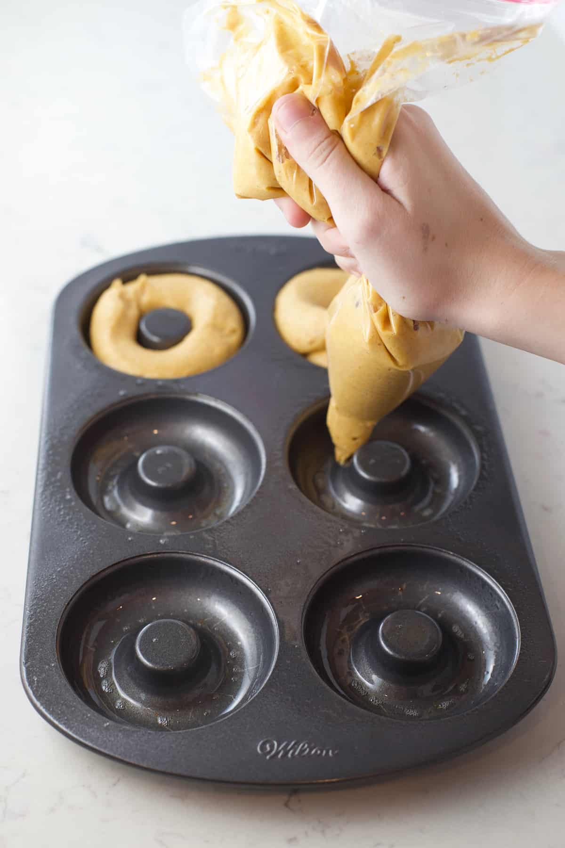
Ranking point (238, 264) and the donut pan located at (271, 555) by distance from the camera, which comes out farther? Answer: point (238, 264)
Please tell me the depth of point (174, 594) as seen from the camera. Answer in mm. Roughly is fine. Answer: 554 mm
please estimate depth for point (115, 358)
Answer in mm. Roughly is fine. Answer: 641 mm
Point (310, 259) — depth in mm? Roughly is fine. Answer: 692 mm
